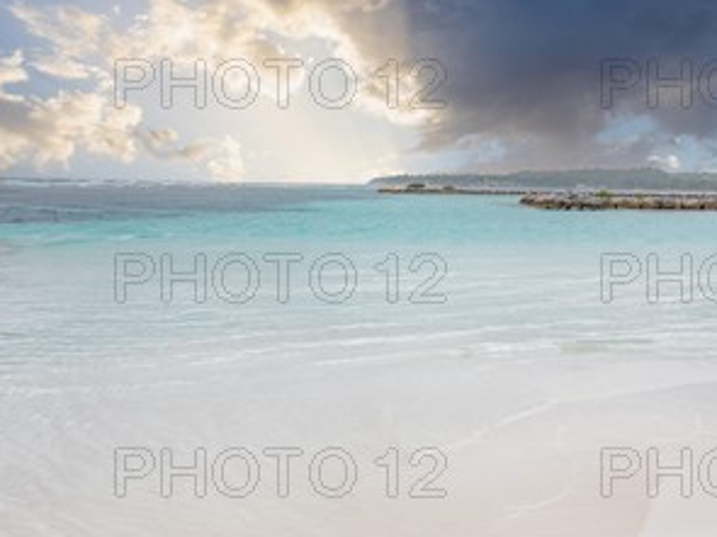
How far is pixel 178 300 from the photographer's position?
14.6 meters

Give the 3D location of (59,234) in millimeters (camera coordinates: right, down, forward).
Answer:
(-12810, -1400, 34641)

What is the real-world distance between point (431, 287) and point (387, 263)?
4.93 metres

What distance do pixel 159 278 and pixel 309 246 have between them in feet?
32.4

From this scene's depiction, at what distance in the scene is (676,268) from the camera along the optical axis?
21377 millimetres

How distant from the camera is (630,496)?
18.5 ft

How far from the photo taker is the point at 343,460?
644 cm

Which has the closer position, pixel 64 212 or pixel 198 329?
pixel 198 329

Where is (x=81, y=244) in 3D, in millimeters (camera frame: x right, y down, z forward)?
(-10040, -833, 29269)

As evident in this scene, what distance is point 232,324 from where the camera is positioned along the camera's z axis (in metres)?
12.2

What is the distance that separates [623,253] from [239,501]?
2154cm

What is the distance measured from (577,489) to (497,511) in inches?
28.8

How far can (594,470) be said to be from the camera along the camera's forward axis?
241 inches

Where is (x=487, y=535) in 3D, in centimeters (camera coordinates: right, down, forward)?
(83, 172, 504)

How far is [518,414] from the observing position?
24.8 feet

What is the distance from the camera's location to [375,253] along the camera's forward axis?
24.7 meters

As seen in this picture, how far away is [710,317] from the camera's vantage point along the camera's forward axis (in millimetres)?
13174

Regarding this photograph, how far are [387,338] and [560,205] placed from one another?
203 ft

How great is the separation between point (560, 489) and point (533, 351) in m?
4.65
